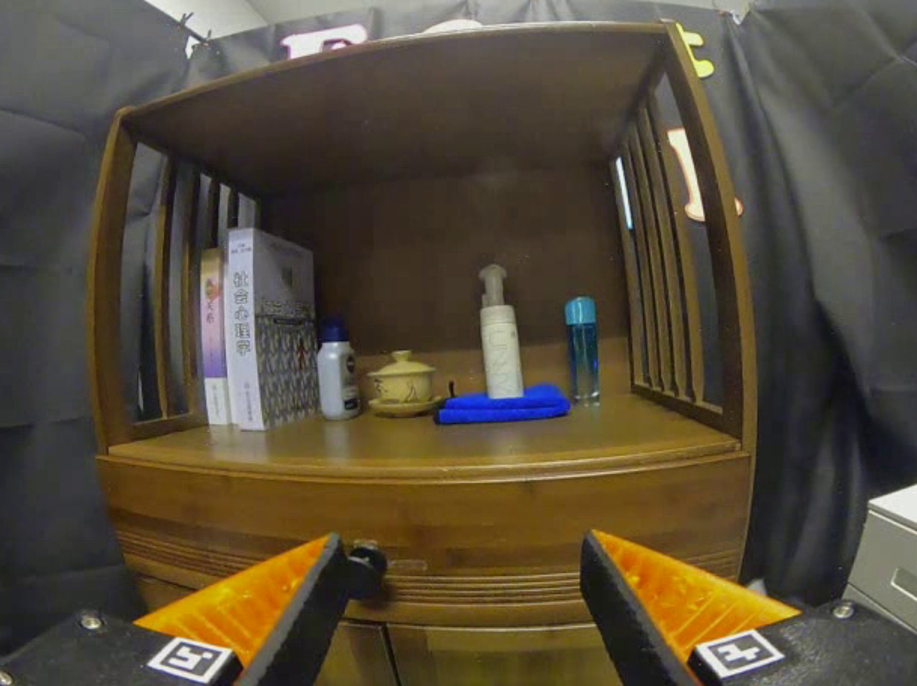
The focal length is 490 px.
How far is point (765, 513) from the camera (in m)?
1.029
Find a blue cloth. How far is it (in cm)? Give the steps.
Pixel: (542, 405)
Edges: (439, 411), (566, 398)
Size in pixels = √((566 - 439)² + (411 - 398)²) = 128 px
True size ≈ 13.0 cm
Depth = focal length × true size / size in pixels = 490 × 13.0 / 128 = 49.8 cm
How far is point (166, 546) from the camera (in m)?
0.324
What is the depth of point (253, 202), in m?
0.677
